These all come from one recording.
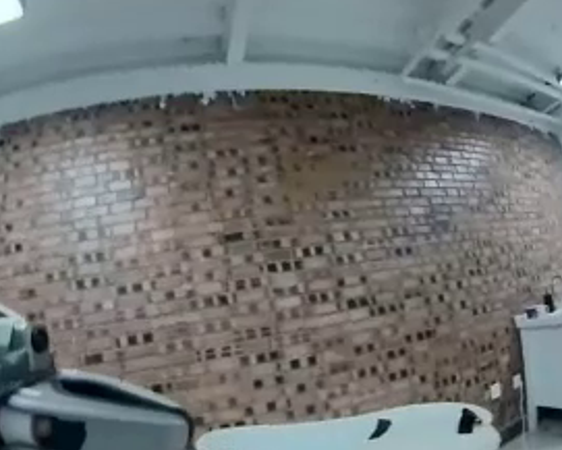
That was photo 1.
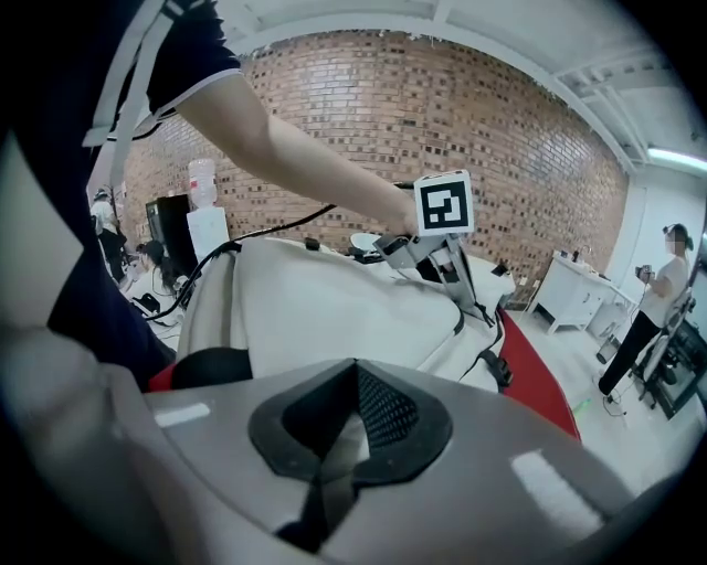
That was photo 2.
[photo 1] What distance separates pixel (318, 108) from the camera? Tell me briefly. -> Around 1.98 meters.
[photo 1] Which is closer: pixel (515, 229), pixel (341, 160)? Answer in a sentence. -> Pixel (341, 160) is closer.
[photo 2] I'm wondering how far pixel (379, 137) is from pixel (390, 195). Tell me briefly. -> Best guess: 1.22 meters.
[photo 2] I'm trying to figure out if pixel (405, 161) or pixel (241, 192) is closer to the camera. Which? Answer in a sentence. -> Pixel (405, 161) is closer to the camera.
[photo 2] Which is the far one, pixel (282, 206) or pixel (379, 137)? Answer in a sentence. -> It's pixel (282, 206).
